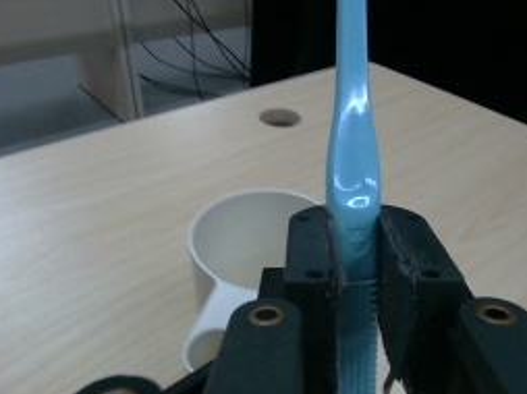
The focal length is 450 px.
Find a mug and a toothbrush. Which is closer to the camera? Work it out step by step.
Mug: at (245, 247), depth ≈ 25.6 cm
Toothbrush: at (353, 158), depth ≈ 9.8 cm
Comparison: 9.8 < 25.6
Closer: toothbrush
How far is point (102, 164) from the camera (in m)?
0.416
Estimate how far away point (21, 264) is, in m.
0.311
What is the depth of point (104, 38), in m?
1.476
